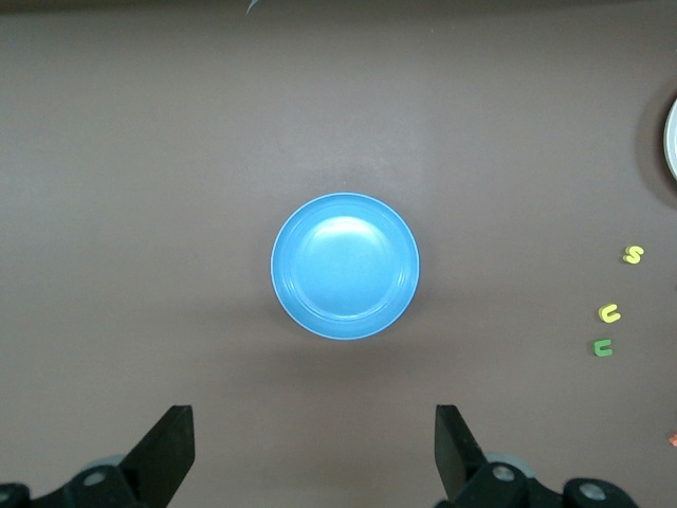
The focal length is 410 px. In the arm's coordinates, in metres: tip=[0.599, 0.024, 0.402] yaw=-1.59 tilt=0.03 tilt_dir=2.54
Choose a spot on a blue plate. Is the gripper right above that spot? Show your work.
Blue plate: pixel (346, 266)
Spot straight below the gripper: (339, 270)
Error right in the picture ≈ 0.009 m
Error up in the picture ≈ 0.004 m
Picture right, in the arm's axes = (cos(yaw), sin(yaw)) = (cos(-1.59), sin(-1.59)) = (-0.019, -1.000)
Picture up, in the arm's axes = (-sin(yaw), cos(yaw)) = (1.000, -0.019)
Move = error right × picture right + error up × picture up = 0.009 × (-0.019, -1.000) + 0.004 × (1.000, -0.019) = (0.004, -0.009) m
New position = tip + move = (0.599, 0.024) + (0.004, -0.009) = (0.603, 0.015) m
Length of the move = √(0.004² + (-0.009)²) = 0.010 m
Lined up (within 0.02 m)? 0.010 < 0.02, so yes
